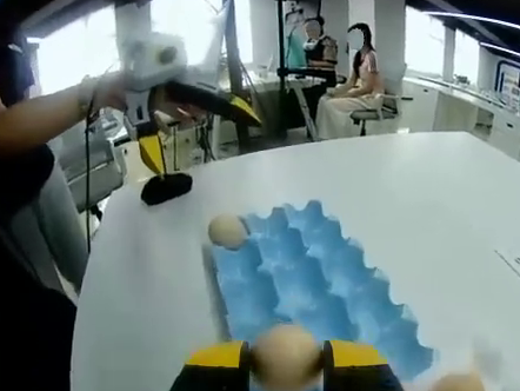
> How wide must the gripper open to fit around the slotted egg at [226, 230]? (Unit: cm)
Approximately 4.3 centimeters
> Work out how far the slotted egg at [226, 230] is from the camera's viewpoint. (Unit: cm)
Approximately 26.0 centimeters
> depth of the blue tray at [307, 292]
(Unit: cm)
Approximately 21.7 centimeters
